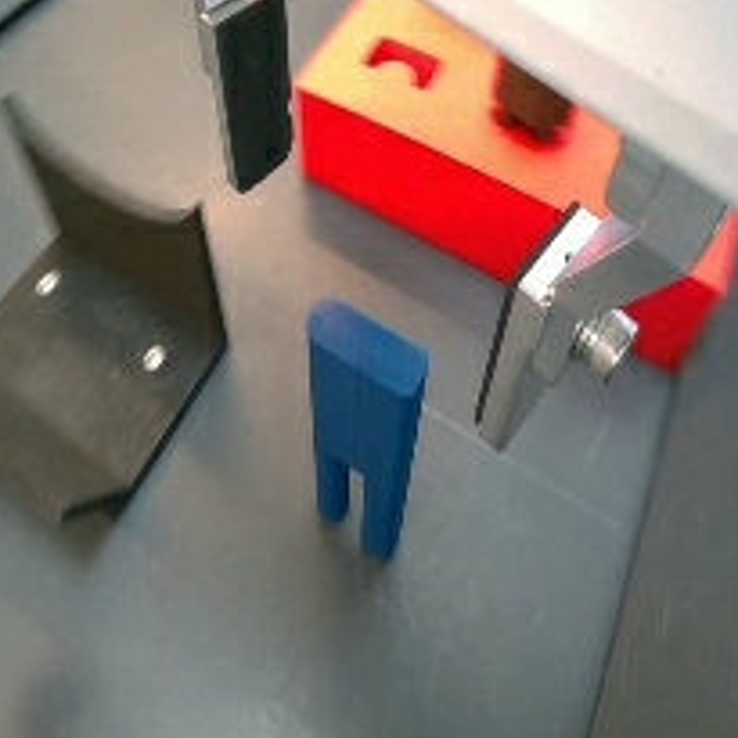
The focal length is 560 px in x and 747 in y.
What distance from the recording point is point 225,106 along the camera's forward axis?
0.135 meters

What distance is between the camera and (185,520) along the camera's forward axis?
252 millimetres

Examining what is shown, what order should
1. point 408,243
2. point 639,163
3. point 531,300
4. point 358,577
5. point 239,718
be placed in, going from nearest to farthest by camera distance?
point 639,163 → point 531,300 → point 239,718 → point 358,577 → point 408,243

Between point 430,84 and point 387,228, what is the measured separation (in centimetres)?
6.9

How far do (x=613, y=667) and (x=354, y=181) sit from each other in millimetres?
230

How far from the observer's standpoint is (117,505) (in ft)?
0.834

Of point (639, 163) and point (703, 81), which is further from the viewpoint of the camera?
point (639, 163)

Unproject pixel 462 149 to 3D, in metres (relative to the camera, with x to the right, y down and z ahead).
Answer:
(0.048, -0.085, 0.292)

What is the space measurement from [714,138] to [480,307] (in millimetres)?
250

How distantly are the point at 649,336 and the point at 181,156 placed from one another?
28.7 centimetres

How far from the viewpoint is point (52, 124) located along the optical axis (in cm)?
36.9

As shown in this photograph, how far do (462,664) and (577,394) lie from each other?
121 millimetres

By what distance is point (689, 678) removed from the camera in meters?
0.202

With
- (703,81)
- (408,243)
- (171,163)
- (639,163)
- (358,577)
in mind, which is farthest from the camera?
(171,163)

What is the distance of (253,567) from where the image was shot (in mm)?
245

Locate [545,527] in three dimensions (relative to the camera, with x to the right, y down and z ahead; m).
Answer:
(0.080, 0.054, 0.258)

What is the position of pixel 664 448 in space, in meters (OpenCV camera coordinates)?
(0.138, 0.028, 0.268)

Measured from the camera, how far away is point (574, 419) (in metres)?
0.283

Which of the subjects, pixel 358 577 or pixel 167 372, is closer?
pixel 358 577

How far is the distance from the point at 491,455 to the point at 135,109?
0.294m

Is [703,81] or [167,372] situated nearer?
[703,81]

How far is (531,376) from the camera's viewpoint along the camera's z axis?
0.118 meters

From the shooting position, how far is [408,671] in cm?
22.8
